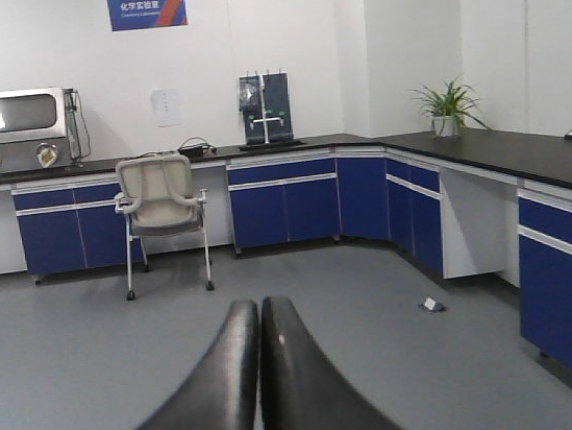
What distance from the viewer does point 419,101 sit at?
3669mm

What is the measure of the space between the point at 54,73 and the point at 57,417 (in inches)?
108.96

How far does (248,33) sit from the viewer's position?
3.993 m

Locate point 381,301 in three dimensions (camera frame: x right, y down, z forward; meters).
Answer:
(0.496, 0.447, 2.722)

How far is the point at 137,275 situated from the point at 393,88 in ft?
7.184

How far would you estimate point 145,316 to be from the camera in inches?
109.22

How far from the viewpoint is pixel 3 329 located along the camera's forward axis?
9.187 feet

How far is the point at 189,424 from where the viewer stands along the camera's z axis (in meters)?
0.069

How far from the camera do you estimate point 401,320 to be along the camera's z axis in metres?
2.480

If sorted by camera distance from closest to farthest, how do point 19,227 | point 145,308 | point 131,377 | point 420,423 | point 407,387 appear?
point 420,423, point 407,387, point 131,377, point 145,308, point 19,227

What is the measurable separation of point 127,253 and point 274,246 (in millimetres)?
1096

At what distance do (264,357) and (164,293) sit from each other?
311.7 centimetres

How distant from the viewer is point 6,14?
3670 millimetres

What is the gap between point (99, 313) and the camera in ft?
9.468

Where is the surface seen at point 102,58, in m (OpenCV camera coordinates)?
(-1.394, -1.185, 3.841)

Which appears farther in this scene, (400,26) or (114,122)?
(114,122)

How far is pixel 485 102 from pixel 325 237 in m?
1.385

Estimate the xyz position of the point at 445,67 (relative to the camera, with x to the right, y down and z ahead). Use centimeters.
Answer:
(110.6, -102.8, 364.8)

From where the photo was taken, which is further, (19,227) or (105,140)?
(105,140)

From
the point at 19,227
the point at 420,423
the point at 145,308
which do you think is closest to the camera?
the point at 420,423

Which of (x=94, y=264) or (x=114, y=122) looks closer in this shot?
(x=94, y=264)

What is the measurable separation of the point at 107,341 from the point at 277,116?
7.537ft

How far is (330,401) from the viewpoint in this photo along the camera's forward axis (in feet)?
0.253
